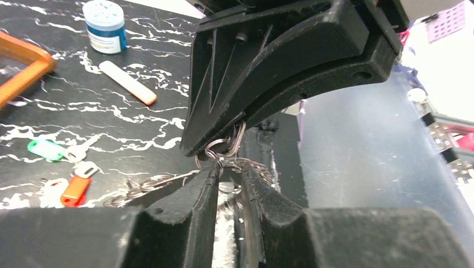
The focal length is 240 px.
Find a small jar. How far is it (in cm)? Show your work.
Pixel: (104, 25)
Edges: (87, 30), (124, 22)
Apparent size = sqrt((124 - 87)^2 + (30 - 22)^2) = 38 px
Actual size: about 6.4 cm
Distance = focal length * actual size / apparent size = 240 * 6.4 / 38 = 40.4 cm
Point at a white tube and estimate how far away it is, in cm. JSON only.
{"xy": [128, 82], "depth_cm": 42.0}
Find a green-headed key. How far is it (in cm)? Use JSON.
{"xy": [45, 149], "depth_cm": 32.7}
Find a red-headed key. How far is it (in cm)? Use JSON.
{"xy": [75, 189], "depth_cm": 30.6}
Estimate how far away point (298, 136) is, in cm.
47.3
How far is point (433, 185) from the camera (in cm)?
50.6
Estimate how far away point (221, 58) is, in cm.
13.8
